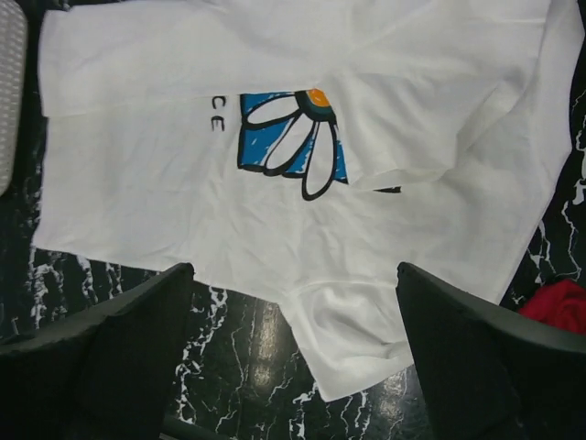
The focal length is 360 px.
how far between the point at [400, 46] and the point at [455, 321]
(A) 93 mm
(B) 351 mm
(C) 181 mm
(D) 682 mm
(B) 351 mm
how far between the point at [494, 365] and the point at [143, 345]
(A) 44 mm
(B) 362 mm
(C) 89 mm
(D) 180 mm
(C) 89 mm
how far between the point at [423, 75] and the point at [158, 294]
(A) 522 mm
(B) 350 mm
(B) 350 mm
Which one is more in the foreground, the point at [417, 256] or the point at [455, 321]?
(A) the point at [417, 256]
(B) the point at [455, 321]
(B) the point at [455, 321]
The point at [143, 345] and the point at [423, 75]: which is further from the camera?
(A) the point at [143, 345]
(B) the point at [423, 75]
(B) the point at [423, 75]
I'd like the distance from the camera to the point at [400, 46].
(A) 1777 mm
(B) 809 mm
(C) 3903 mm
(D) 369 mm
(D) 369 mm
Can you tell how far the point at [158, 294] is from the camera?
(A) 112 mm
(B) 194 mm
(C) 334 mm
(A) 112 mm
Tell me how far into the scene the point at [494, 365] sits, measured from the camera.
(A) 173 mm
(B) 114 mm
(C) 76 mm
(C) 76 mm
